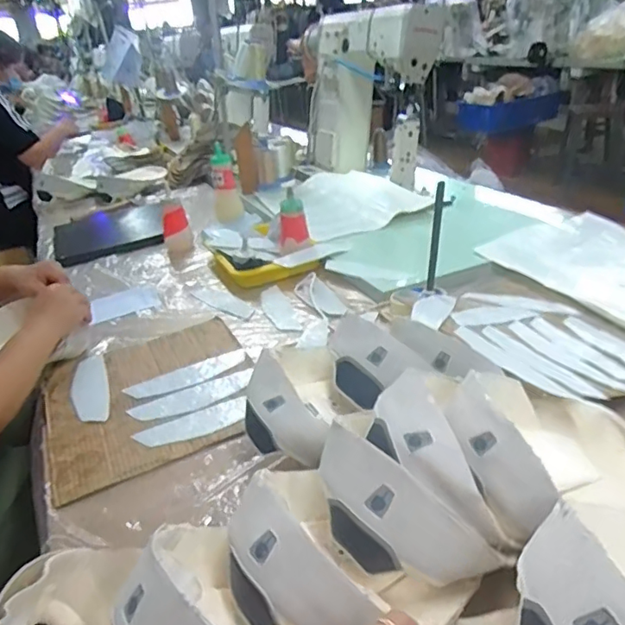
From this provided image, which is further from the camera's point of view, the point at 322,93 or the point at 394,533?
the point at 322,93

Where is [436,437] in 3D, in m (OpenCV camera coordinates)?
(0.105, 0.106, 0.473)

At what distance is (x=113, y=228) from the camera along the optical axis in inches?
60.74

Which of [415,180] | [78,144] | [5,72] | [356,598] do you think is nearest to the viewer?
[356,598]

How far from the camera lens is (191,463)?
2.109ft

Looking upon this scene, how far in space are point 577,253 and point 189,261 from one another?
760 millimetres

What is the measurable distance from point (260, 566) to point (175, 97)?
1.999 meters

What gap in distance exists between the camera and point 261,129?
6.853ft

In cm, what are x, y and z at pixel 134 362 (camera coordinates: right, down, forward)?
(-26.8, 7.5, 83.9)

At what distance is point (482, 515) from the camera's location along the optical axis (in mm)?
440

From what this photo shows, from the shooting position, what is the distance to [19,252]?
1982 millimetres

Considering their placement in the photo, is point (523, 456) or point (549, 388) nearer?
point (523, 456)

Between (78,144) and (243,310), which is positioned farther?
(78,144)

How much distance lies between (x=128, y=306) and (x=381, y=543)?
2.342 ft

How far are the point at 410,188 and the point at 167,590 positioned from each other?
1.135 metres

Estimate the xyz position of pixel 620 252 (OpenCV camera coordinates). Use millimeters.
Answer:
(549, -107, 995)

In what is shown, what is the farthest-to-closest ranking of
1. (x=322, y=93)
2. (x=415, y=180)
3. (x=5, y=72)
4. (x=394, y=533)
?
(x=5, y=72) > (x=322, y=93) > (x=415, y=180) > (x=394, y=533)

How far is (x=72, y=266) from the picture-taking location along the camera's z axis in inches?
45.61

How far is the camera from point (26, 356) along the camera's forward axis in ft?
2.357

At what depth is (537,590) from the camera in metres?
0.348

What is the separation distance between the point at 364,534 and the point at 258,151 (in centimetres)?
119.7

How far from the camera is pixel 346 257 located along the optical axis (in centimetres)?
106.0

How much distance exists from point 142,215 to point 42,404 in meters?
0.882
